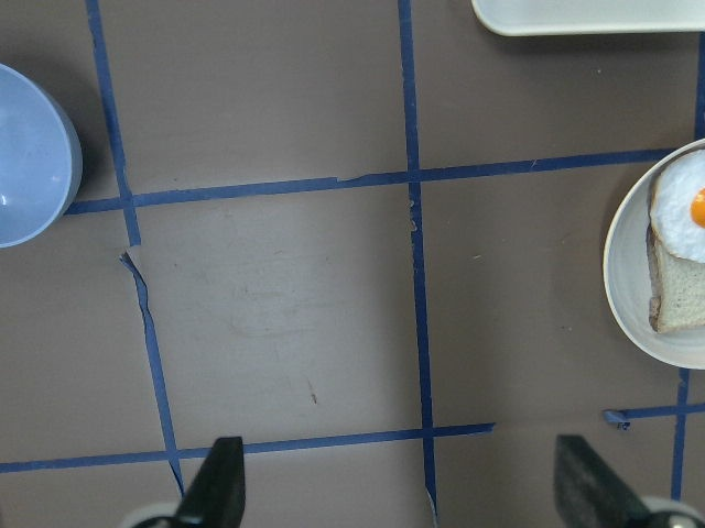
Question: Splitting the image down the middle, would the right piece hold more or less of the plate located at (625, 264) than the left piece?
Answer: More

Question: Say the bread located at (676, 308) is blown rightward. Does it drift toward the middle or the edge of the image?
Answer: The edge

